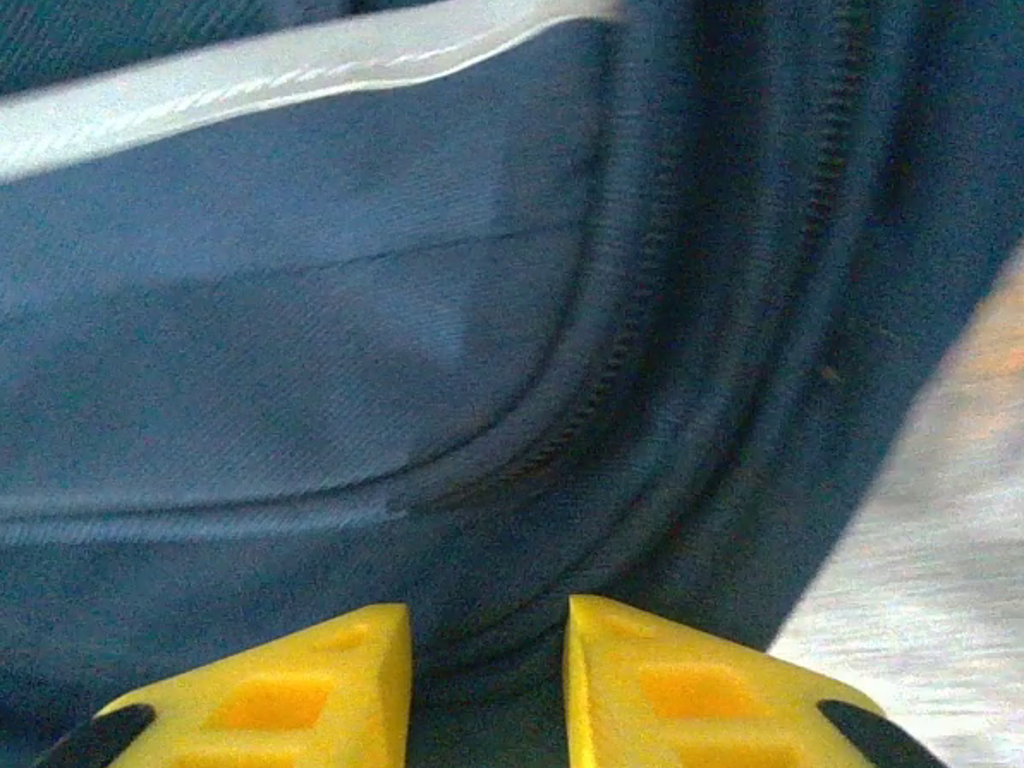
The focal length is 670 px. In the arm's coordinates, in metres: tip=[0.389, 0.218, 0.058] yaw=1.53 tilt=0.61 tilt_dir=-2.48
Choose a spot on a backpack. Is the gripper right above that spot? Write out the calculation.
Backpack: at (270, 311)
Spot straight below the gripper: (484, 632)
Gap right in the image ≈ -0.020 m
Gap up in the image ≈ 0.044 m
Image right, in the arm's axes = (cos(yaw), sin(yaw)) = (cos(1.53), sin(1.53)) = (0.041, 0.999)
Image up, in the arm's axes = (-sin(yaw), cos(yaw)) = (-0.999, 0.041)
Move = gap right × image right + gap up × image up = -0.020 × (0.041, 0.999) + 0.044 × (-0.999, 0.041) = (-0.045, -0.018) m
New position = tip + move = (0.389, 0.218) + (-0.045, -0.018) = (0.344, 0.200) m
Length of the move = √((-0.045)² + (-0.018)²) = 0.048 m
Lined up (within 0.02 m)? 0.048 ≥ 0.02, so no
